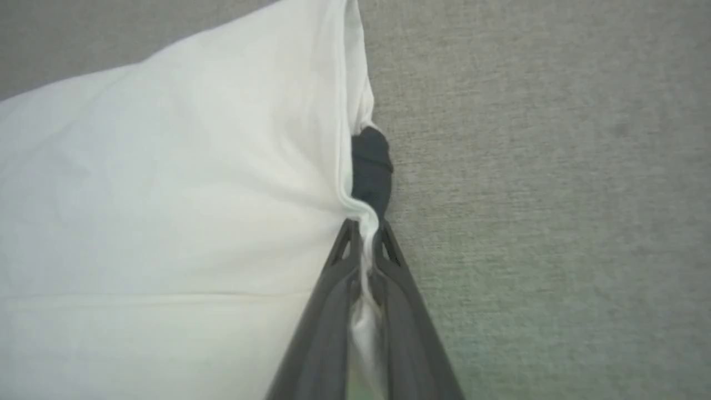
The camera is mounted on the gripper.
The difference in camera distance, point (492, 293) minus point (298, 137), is -1.0 inches.
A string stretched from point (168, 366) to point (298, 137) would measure 4.4 inches.
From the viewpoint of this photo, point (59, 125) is 5.7 inches away.
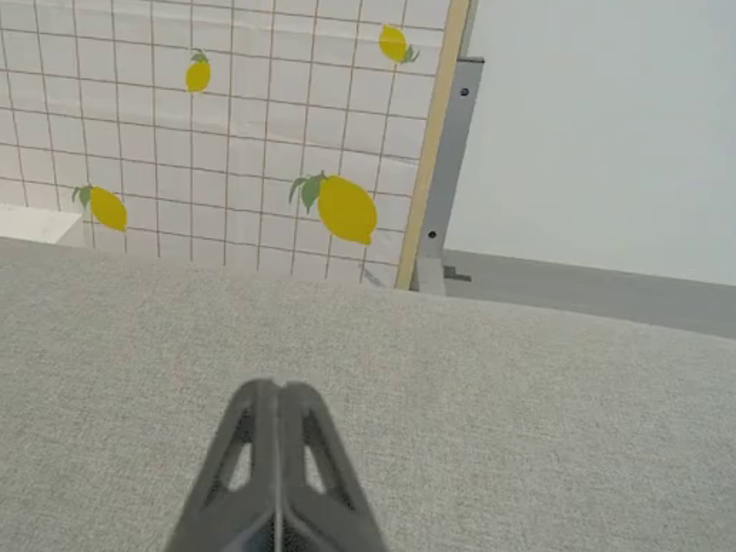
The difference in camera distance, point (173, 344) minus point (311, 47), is -19.5 inches.
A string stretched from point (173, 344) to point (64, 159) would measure 26.9 inches.
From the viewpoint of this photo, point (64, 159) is 36.7 inches away.
